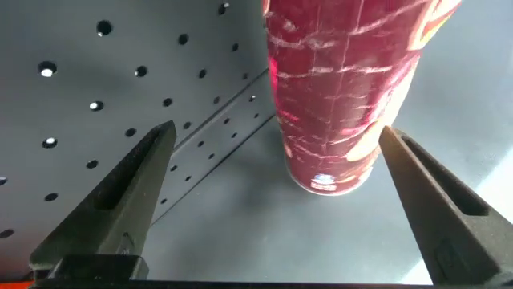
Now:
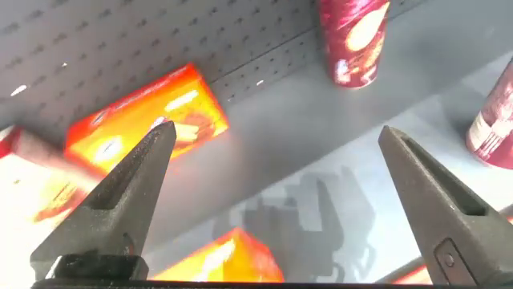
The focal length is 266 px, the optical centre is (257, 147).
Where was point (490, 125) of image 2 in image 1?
out of view
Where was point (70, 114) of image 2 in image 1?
out of view
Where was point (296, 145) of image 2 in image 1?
out of view
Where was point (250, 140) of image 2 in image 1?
out of view
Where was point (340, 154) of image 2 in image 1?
out of view
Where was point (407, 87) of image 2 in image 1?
hidden
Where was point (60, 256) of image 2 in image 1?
on the gripper
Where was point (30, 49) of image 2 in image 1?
out of view
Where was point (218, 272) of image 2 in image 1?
out of view
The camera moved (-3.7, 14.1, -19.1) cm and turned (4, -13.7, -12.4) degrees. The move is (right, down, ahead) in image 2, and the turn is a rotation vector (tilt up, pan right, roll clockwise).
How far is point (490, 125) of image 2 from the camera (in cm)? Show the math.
Match in image 1: out of view, so can't triangulate
Depth by eye ≈ 24.7 cm
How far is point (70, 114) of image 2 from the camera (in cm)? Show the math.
Match in image 1: out of view, so can't triangulate
Depth by eye ≈ 32.9 cm
